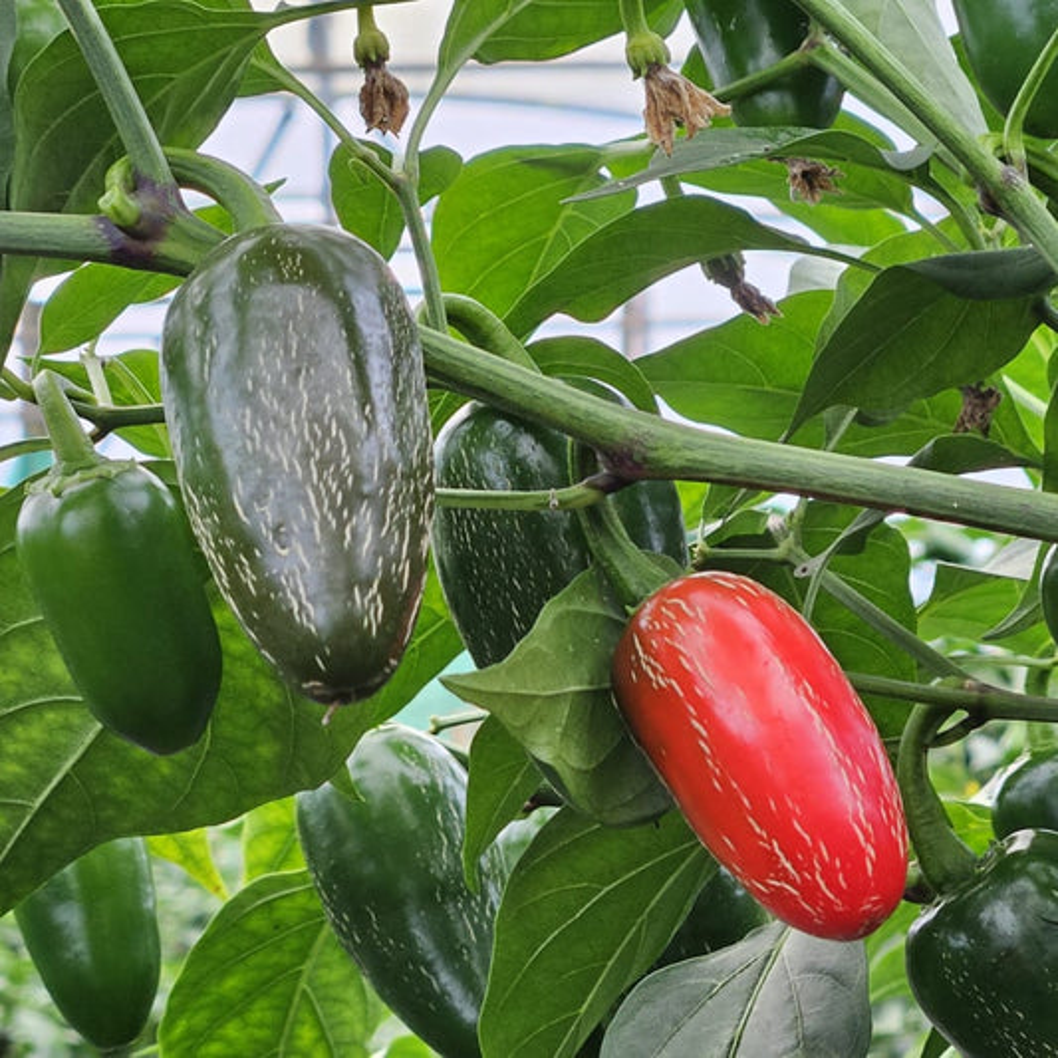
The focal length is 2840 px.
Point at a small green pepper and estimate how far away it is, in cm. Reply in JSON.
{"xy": [120, 586], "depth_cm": 48.6}
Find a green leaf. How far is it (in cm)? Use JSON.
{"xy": [644, 259], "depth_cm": 60.8}
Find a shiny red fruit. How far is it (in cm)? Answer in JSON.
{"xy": [765, 753], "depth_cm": 49.4}
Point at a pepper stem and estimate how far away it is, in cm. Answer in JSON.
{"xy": [927, 804], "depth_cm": 61.6}
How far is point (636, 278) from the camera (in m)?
0.615
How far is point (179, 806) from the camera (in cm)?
59.0
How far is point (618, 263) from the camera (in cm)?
60.7
